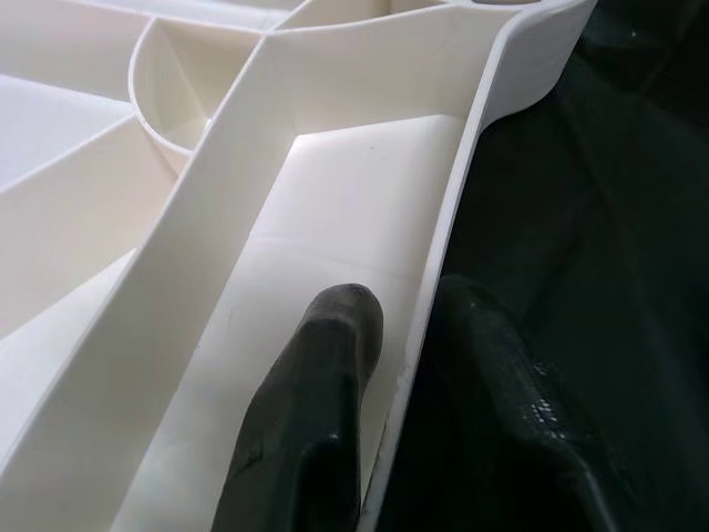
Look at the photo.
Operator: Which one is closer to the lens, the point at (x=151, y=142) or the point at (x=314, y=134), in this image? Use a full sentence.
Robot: Of the point at (x=151, y=142) and the point at (x=314, y=134), nearest the camera position is the point at (x=151, y=142).
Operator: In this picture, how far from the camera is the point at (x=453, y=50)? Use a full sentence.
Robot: The point at (x=453, y=50) lies at roughly 12.8 centimetres from the camera.
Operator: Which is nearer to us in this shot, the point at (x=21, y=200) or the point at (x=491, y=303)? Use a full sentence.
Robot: From the camera's viewpoint, the closer of the point at (x=21, y=200) and the point at (x=491, y=303) is the point at (x=491, y=303).
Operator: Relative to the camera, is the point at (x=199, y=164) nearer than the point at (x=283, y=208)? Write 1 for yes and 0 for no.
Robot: 1
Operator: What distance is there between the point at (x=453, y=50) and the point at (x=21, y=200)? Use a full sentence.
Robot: From the point at (x=453, y=50) to the point at (x=21, y=200) it is 12.7 centimetres.
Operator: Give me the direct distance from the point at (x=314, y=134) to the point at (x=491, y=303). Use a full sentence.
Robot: distance from the point at (x=314, y=134) to the point at (x=491, y=303) is roughly 10.7 centimetres
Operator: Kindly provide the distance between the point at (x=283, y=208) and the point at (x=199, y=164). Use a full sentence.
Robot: A straight line from the point at (x=283, y=208) to the point at (x=199, y=164) would be 3.5 centimetres long.
